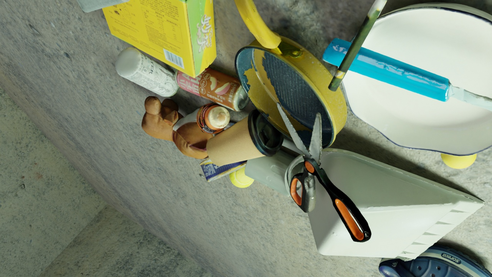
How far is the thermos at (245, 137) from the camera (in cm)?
67.7
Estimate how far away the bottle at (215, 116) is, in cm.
70.7
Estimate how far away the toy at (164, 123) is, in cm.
82.5
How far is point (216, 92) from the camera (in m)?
0.64
